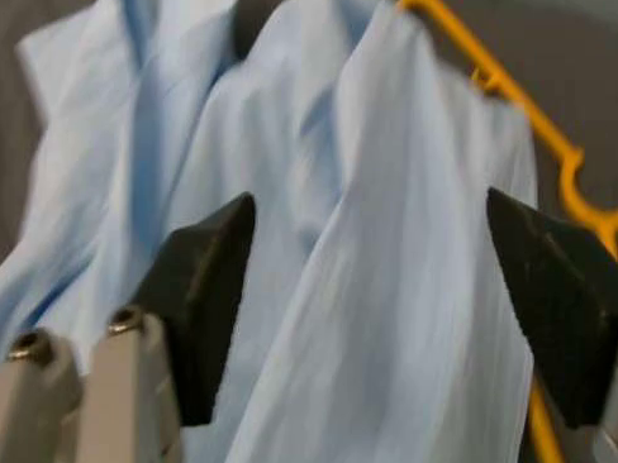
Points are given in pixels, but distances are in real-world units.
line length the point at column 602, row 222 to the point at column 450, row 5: 226 mm.
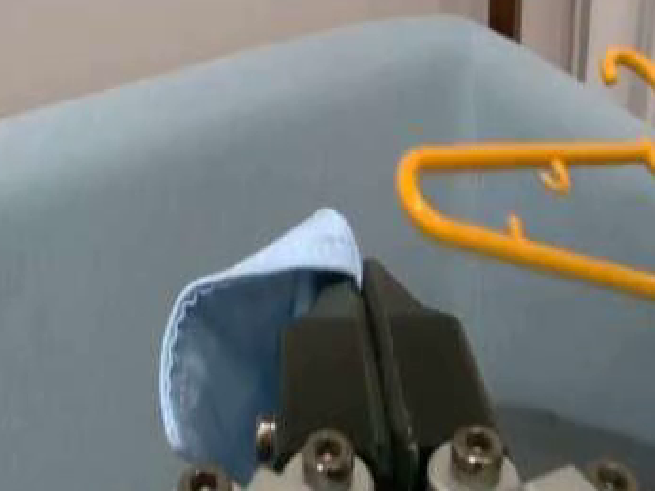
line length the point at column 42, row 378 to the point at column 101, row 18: 294 mm.
